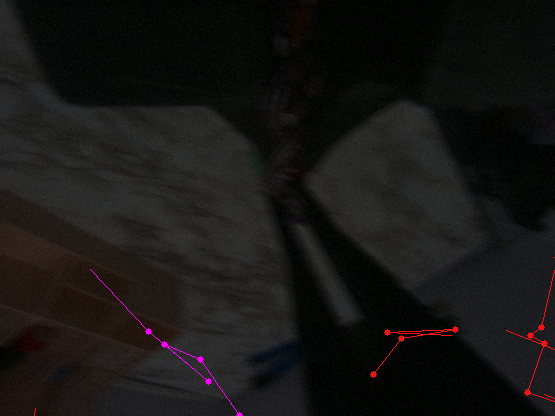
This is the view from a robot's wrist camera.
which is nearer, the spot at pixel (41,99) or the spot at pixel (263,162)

The spot at pixel (263,162)

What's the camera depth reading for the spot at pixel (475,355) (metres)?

0.095 m

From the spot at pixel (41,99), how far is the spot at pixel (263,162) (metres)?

0.301 m

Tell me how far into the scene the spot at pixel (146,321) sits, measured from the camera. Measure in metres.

0.493 m

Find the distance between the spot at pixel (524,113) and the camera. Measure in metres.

0.471 m

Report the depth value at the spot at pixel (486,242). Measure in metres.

0.648 m

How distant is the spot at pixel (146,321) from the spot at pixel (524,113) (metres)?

0.613 m

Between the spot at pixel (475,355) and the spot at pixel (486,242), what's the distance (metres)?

0.653 m

